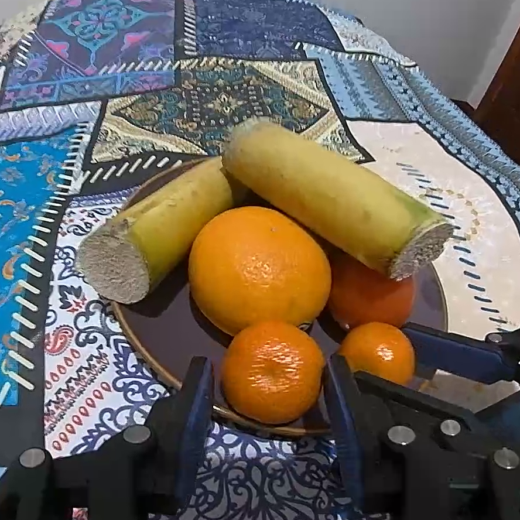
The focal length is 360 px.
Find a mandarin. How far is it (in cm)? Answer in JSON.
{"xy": [272, 366], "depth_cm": 12.1}
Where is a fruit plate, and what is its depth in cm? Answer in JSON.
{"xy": [164, 327], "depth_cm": 15.1}
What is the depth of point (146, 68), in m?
0.322
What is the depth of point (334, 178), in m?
0.148
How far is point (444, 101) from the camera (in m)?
0.394
